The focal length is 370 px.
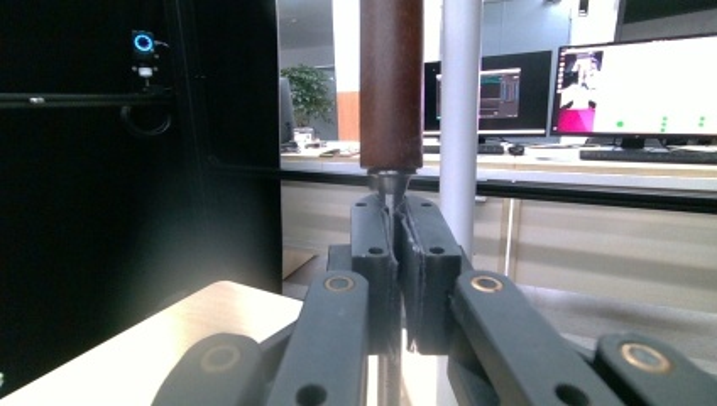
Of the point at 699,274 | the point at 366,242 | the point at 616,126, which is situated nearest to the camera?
the point at 366,242

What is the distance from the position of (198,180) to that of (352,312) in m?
1.515

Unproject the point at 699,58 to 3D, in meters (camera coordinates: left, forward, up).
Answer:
(-1.163, 1.246, 0.488)

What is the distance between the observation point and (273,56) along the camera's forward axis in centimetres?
127.9

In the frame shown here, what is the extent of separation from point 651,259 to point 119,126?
6.340 feet

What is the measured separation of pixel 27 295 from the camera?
1.101 m

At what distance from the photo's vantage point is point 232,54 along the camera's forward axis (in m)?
1.330

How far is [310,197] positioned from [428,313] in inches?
66.30

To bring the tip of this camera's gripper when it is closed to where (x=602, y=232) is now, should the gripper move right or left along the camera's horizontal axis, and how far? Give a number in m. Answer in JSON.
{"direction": "right", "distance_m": 0.863}

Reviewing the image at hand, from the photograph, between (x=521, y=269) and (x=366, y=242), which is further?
(x=521, y=269)

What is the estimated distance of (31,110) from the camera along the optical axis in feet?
3.491

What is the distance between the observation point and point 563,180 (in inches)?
46.12

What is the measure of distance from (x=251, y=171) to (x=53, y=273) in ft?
2.285

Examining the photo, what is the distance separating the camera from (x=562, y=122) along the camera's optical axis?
149.2 cm

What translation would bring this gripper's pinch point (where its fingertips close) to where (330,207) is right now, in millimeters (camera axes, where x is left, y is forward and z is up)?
(133, 1599, -19)

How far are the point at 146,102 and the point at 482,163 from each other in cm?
126.7

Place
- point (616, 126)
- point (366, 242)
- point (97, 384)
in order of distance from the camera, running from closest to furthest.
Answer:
point (366, 242) → point (97, 384) → point (616, 126)

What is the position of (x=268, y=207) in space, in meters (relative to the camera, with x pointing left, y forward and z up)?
(0.343, 1.413, -0.021)

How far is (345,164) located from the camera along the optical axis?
141.3 centimetres

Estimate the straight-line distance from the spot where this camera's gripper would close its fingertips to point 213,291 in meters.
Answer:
0.644

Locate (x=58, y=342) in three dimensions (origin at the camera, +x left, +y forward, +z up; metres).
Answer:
(0.967, 1.180, -0.456)

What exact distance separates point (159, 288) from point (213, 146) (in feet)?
2.062

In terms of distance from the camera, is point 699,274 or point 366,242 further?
point 699,274

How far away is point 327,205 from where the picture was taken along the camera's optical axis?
1.717 meters

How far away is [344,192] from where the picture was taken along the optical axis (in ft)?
5.456

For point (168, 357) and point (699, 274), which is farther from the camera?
point (699, 274)

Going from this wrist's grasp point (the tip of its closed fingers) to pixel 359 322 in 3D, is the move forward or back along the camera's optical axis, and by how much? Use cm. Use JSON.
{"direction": "back", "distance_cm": 5.1}
